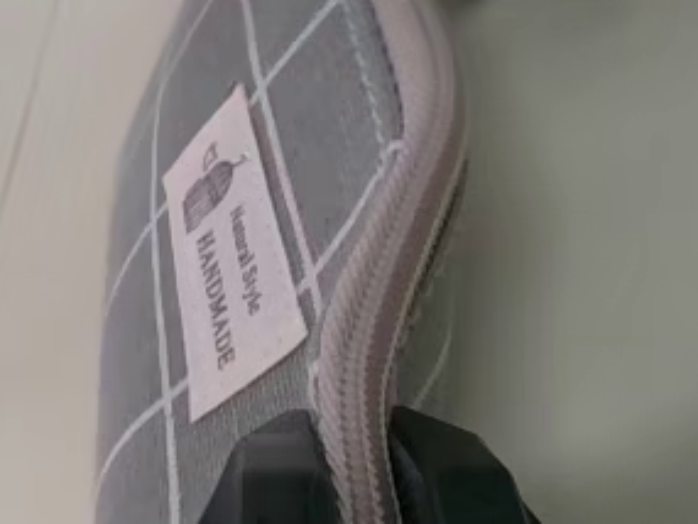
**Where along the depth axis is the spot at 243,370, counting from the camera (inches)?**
About 5.0 inches from the camera.

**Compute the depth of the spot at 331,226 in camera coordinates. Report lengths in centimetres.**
The depth is 12.2 centimetres.

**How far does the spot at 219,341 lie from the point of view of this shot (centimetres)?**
The depth is 13.4 centimetres.

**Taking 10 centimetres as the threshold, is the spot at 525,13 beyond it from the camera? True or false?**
true

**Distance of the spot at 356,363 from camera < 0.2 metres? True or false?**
true

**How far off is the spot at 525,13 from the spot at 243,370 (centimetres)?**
Straight line: 8.6 centimetres.

